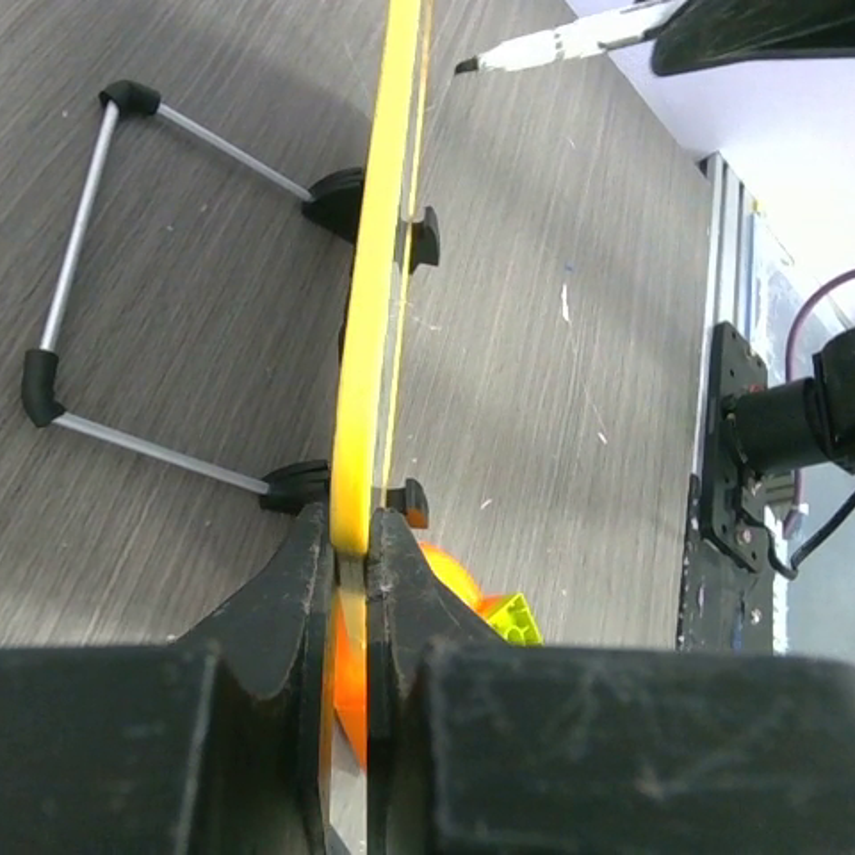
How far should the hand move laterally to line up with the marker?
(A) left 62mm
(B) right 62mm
(B) right 62mm
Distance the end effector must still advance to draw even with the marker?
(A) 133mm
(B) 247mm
(A) 133mm
